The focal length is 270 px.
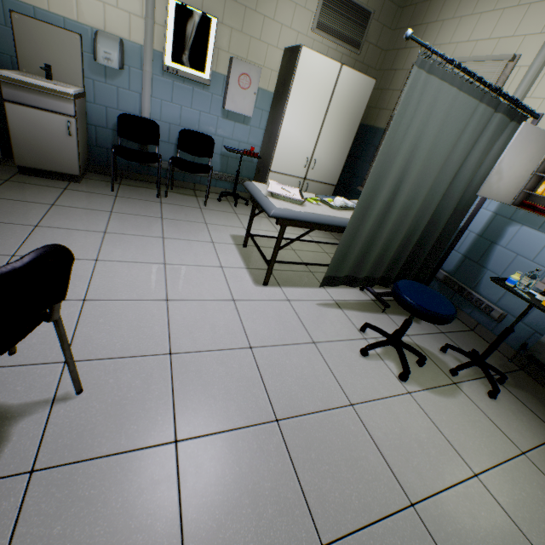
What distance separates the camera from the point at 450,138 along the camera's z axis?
2.00 metres

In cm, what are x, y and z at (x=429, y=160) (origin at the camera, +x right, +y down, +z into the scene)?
(119, -85, 206)

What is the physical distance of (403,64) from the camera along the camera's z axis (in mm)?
3834

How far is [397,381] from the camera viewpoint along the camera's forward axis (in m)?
1.92

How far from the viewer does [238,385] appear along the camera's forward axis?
1.54 m

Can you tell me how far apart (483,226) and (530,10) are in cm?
202

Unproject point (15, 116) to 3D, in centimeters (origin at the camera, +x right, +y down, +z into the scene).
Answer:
(-262, -159, 278)

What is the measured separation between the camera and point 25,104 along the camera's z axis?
275 centimetres

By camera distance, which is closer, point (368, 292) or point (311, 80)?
point (368, 292)

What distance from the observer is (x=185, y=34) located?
322 cm

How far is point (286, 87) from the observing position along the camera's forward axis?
11.7ft

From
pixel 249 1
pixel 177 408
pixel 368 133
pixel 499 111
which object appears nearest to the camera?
pixel 177 408

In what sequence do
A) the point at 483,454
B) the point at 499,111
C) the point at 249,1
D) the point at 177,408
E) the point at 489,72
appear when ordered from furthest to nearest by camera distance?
the point at 249,1 → the point at 489,72 → the point at 499,111 → the point at 483,454 → the point at 177,408

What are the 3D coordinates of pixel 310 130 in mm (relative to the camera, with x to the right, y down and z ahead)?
(535, -2001, 3846)

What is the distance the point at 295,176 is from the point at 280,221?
2.26 metres

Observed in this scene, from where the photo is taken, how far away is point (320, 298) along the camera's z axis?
8.46ft

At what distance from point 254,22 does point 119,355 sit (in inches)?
164

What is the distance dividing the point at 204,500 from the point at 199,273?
63.9 inches

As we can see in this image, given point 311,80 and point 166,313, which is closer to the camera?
point 166,313

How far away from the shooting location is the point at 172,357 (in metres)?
1.58

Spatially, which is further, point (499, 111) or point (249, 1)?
point (249, 1)

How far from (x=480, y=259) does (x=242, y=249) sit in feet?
8.25

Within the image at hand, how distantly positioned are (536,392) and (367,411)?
1.73 meters
